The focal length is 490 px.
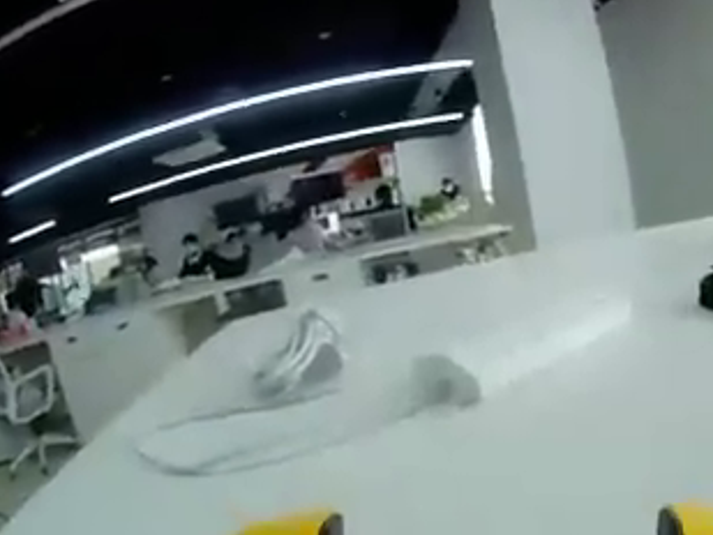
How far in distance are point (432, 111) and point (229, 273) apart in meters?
2.91

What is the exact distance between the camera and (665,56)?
8.419 ft

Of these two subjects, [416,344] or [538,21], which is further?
[538,21]

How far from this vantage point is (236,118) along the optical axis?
487.6 cm

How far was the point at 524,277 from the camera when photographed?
0.78 m

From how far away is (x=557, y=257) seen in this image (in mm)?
908

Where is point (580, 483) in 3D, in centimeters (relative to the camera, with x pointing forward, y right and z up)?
(20.7, 10.7, -10.9)

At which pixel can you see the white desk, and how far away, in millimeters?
(700, 448), 194 millimeters

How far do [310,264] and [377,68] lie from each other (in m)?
2.77

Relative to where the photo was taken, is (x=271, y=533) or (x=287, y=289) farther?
(x=287, y=289)

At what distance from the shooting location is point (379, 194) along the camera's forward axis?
482.6cm

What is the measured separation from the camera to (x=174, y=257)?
4.95 meters

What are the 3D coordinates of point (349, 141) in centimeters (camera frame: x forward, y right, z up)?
(497.0, -10.8, 129.8)

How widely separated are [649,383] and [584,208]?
9.075 feet

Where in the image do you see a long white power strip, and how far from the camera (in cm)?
(527, 347), 37.1 cm

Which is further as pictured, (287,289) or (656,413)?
(287,289)

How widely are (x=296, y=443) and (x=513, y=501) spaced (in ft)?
0.59

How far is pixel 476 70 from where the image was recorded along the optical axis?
3227mm

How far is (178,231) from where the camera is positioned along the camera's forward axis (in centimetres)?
493.3
